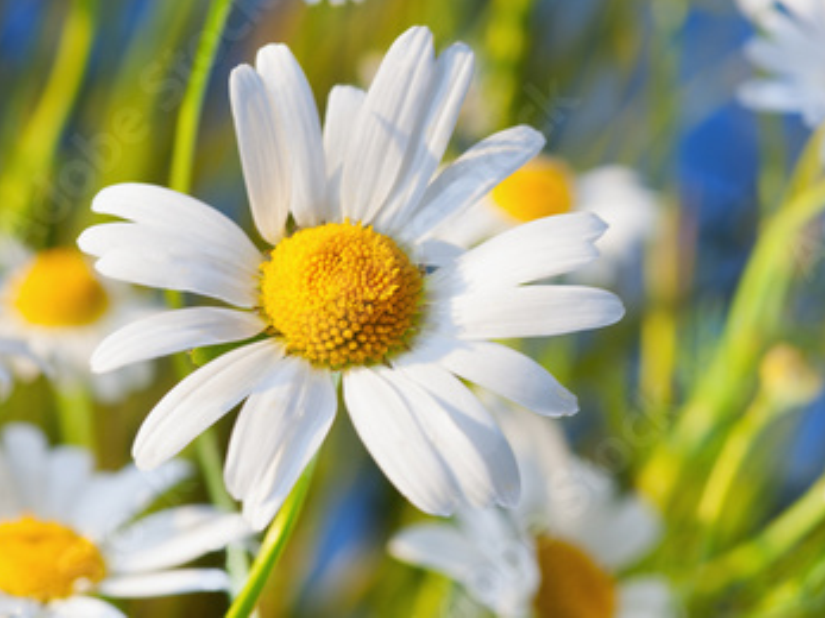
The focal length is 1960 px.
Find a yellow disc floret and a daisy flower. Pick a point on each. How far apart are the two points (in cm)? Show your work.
Yellow disc floret: pixel (341, 295), depth ≈ 17.6 cm
Daisy flower: pixel (350, 286), depth ≈ 17.9 cm
Offset in the image plane ≈ 0.1 cm
Depth offset = 17.9 − 17.6 = 0.3 cm
Total distance = √(offset in the image plane² + depth offset²) = √(0.1² + 0.3²) = 0.3 cm
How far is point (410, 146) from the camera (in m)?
0.186
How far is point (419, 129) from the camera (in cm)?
18.6
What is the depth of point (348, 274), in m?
0.181
